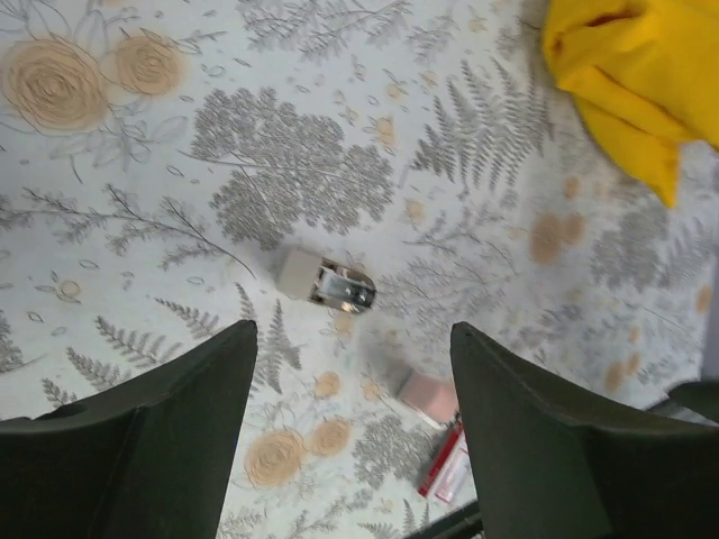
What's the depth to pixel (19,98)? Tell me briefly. Maybe 0.189 m.
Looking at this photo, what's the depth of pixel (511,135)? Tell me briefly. Roughly 0.349 m.
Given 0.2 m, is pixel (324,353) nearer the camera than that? Nope
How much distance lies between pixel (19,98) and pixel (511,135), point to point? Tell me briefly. Around 0.316 m.
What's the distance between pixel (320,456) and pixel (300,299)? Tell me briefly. Close to 0.113 m.
